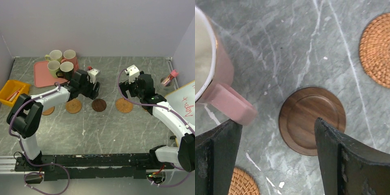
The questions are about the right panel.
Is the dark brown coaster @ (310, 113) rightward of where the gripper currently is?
Yes
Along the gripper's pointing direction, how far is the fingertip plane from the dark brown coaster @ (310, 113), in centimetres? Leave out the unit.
4.8
